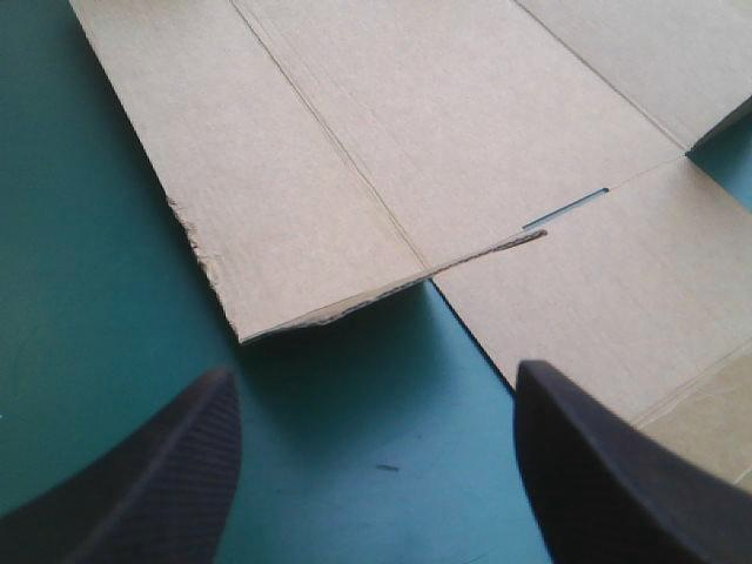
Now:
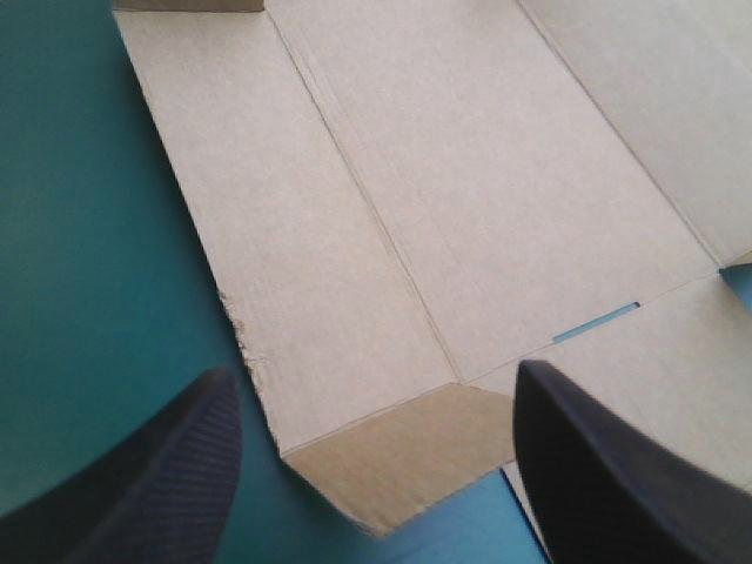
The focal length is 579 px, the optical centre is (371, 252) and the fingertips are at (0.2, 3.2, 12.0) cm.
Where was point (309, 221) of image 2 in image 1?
[261, 138]
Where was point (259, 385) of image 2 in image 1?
[214, 280]
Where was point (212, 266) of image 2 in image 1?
[159, 175]
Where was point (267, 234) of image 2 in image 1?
[217, 149]
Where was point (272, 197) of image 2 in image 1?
[220, 118]
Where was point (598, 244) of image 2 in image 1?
[559, 141]
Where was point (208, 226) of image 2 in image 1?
[154, 142]
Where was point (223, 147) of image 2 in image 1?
[169, 77]
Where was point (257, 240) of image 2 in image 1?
[207, 153]
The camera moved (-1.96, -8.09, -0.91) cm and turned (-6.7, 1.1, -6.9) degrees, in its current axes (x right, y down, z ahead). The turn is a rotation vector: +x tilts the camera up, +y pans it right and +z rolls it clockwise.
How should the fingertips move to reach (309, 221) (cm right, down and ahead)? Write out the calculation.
Match in image 1: (261, 138)
Lens distortion: small
Without the rotation = (261, 138) rotated by (6.7, -1.1, 6.9) degrees = (265, 52)
Shift in y = 52 − 221 = -169 px
Pixels from centre = 52 − 252 = -200 px
Depth = (focal length × move down − pixels from centre × move ahead) ÷ shift = (579 × (-8.09) − (-200) × (-0.91)) ÷ (-169) = (-4684.11 − 182) ÷ (-169) = -4866.11 ÷ (-169) = 28.8 cm
Right of the camera = (x − centre x) × depth ÷ focal length = (309 − 371) × 28.8 ÷ 579 = -3.1 cm
Down from the camera = (y − centre y) × depth ÷ focal length = (221 − 252) × 28.8 ÷ 579 = -1.5 cm
Offset = (right, down, depth) − fingertips = (-3.1, -1.5, 28.8) − (0.2, 3.2, 12.0) = (-3.3, -4.7, 16.8) cm
Between the fingers? no
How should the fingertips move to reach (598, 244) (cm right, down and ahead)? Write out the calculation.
Match in image 1: (559, 141)
Lens distortion: small
Without the rotation = (559, 141) rotated by (6.7, -1.1, 6.9) degrees = (568, 94)
Shift in y = 94 − 244 = -150 px
Pixels from centre = 94 − 252 = -158 px
Depth = (focal length × move down − pixels from centre × move ahead) ÷ shift = (579 × (-8.09) − (-158) × (-0.91)) ÷ (-150) = (-4684.11 − 143.78) ÷ (-150) = -4827.89 ÷ (-150) = 32.2 cm
Right of the camera = (x − centre x) × depth ÷ focal length = (598 − 371) × 32.2 ÷ 579 = 12.6 cm
Down from the camera = (y − centre y) × depth ÷ focal length = (244 − 252) × 32.2 ÷ 579 = -0.4 cm
Offset = (right, down, depth) − fingertips = (12.6, -0.4, 32.2) − (0.2, 3.2, 12.0) = (12.4, -3.6, 20.2) cm
Between the fingers? no
